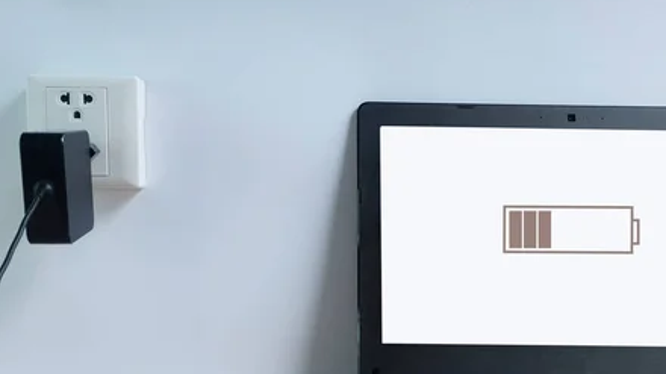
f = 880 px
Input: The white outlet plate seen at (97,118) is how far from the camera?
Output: Roughly 66.5 centimeters from the viewpoint.
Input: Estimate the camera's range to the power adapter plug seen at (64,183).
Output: It's about 60.6 centimeters away.
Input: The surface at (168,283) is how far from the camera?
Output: The camera is 69.3 centimeters from the surface at (168,283).
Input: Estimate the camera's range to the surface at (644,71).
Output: The depth is 68.7 centimeters.
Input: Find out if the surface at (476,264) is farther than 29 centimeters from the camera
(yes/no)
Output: Yes.
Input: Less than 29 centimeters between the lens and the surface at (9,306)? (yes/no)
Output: No.
